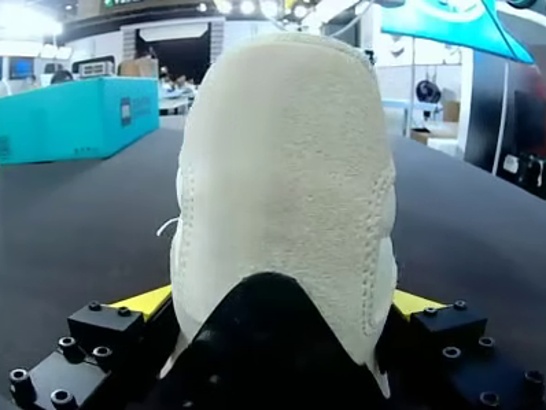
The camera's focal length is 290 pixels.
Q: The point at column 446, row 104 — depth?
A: Roughly 2579 mm from the viewpoint.
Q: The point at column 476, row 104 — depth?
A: Roughly 1519 mm from the viewpoint.
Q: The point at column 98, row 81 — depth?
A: Roughly 382 mm from the viewpoint.
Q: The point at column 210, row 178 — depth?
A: Roughly 74 mm from the viewpoint.
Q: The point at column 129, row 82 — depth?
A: Roughly 507 mm from the viewpoint.
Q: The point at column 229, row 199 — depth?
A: Roughly 73 mm from the viewpoint.
